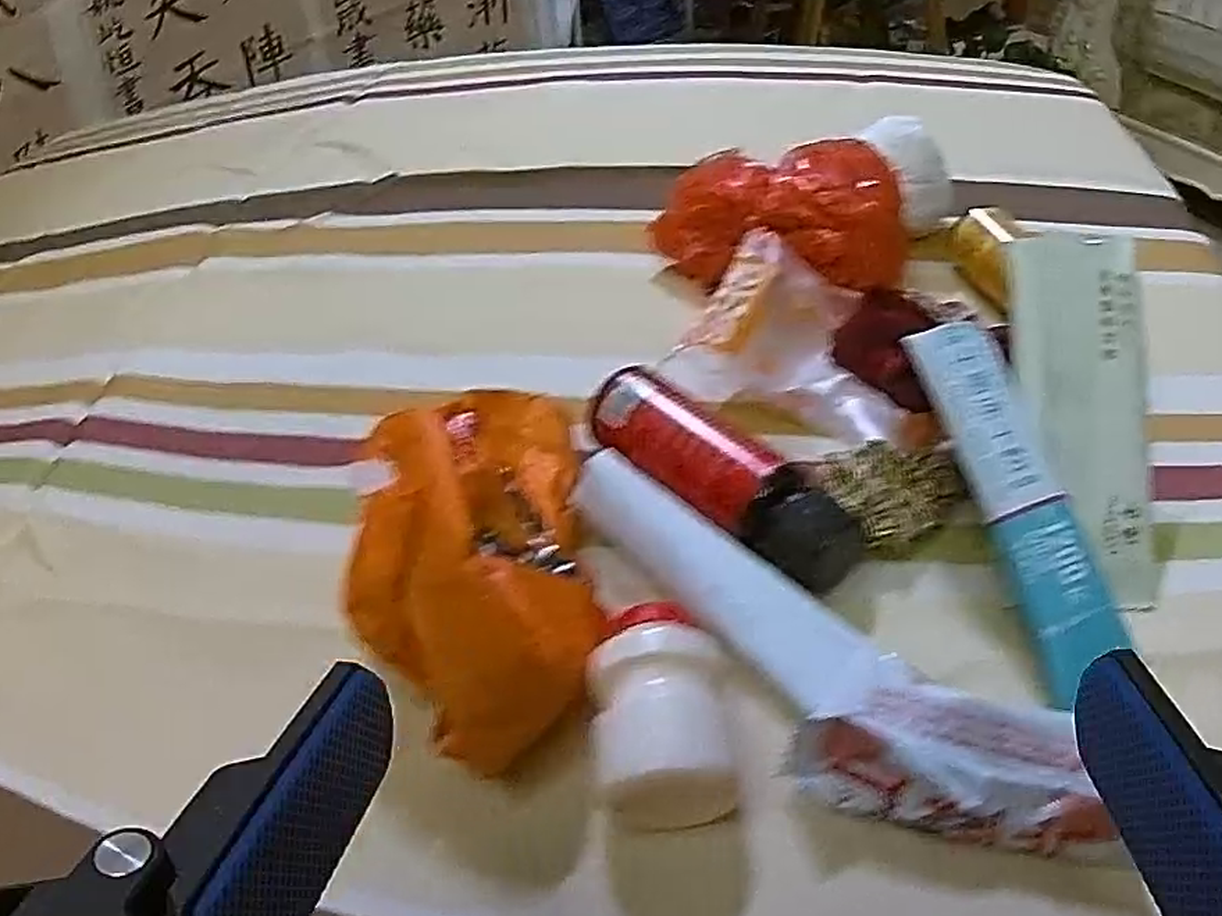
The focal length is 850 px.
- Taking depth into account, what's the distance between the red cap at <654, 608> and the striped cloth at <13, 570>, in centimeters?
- ~19.8 centimeters
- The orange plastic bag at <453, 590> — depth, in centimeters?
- Roughly 13.9 centimeters.
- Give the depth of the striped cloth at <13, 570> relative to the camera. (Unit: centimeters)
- It's 18.3 centimeters away.
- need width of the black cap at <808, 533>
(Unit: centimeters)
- My estimate is 2.4 centimeters.
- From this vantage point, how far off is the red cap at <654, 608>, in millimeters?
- 160 millimeters or so.
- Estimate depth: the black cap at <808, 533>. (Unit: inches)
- Maybe 6.9 inches.
